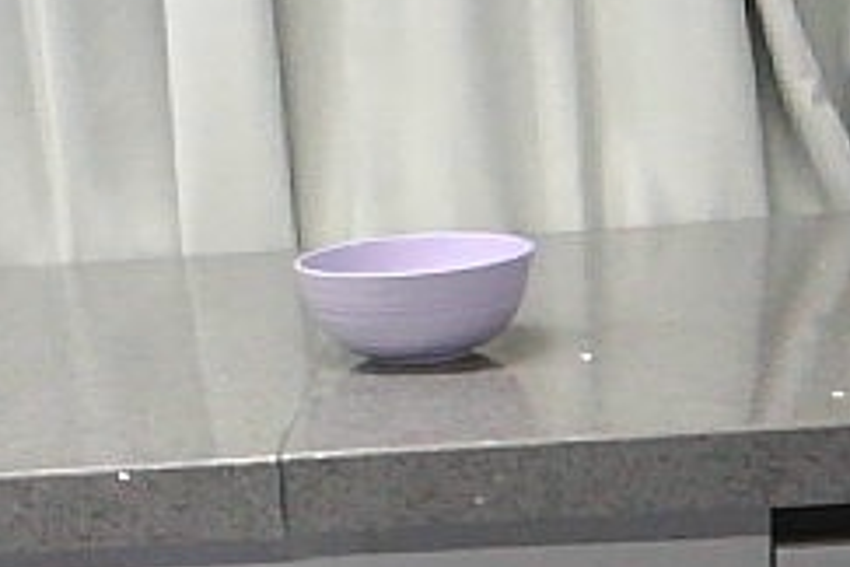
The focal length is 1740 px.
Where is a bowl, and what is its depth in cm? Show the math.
Pixel: (407, 295)
Endpoints: (302, 297), (519, 297)
Size in the image = 519 - 302 = 217 px
Real size: about 11.8 cm
Depth = focal length * real size / size in the image = 1740 * 11.8 / 217 = 94.6 cm
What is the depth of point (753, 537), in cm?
81.8
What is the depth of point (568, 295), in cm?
113.1
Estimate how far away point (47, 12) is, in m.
1.370
